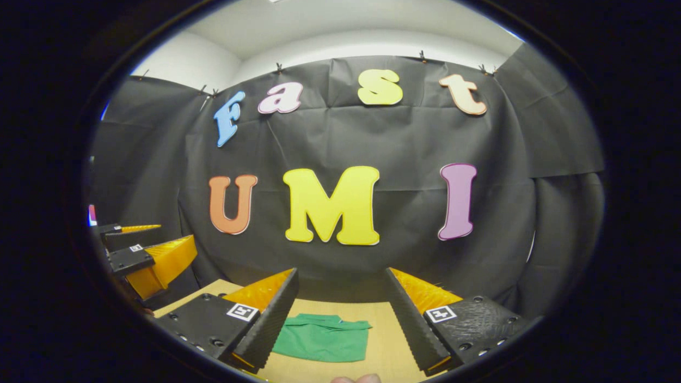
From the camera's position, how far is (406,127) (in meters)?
0.587

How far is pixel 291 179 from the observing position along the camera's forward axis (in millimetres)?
625

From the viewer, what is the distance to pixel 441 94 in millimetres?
558

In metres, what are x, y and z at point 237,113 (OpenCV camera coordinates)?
(-0.535, -0.465, 0.693)

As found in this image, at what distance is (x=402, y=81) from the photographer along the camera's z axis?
1.970 ft

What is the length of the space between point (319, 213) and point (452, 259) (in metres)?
0.557

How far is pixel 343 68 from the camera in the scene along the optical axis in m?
0.644

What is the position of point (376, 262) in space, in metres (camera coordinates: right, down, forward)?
(0.127, 0.284, 0.556)

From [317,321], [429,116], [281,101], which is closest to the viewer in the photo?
[317,321]

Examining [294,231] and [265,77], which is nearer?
[294,231]

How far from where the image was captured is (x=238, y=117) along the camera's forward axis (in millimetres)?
692

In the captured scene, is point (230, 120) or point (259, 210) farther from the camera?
point (230, 120)

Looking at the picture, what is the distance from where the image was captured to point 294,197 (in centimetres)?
61.6

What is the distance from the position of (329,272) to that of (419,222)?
0.386 metres

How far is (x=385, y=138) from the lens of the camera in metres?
0.595

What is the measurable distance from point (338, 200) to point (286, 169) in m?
0.243

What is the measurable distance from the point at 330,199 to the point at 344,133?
0.940 feet

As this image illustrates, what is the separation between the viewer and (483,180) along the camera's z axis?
19.63 inches

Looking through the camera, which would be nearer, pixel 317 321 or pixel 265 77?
pixel 317 321

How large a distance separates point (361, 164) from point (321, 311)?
688 millimetres

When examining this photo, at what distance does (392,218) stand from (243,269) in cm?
68.4

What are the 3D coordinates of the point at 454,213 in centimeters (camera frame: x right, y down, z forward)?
(40.3, 8.7, 51.2)

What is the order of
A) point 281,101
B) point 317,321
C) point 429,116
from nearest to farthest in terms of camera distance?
point 317,321, point 429,116, point 281,101
